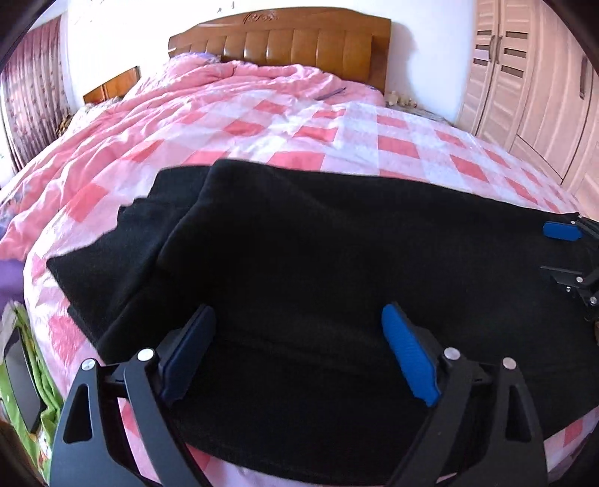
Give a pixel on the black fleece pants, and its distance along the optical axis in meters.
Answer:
(337, 262), 0.127 meters

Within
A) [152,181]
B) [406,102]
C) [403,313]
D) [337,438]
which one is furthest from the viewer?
[406,102]

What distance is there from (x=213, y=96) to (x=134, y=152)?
0.38m

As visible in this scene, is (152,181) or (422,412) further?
(152,181)

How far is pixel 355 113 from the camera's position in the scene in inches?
13.84

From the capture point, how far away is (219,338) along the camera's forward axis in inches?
4.17

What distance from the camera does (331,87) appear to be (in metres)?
0.88

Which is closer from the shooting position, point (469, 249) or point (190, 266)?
point (190, 266)

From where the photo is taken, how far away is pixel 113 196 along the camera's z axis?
7.71 inches

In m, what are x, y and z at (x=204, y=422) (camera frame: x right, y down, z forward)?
(-0.043, 0.079, 0.076)

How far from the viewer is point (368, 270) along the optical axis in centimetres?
12.7

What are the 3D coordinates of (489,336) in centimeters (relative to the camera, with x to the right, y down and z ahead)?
(11.7, 5.5, 9.8)

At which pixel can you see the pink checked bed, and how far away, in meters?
(262, 123), 0.332 meters

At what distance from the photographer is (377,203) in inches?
6.12

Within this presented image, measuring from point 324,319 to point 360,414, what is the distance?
51 millimetres

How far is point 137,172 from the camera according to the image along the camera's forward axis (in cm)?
22.3

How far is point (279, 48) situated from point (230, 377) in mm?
1725

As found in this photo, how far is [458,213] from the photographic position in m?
0.15

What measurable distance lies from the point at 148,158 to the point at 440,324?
345mm
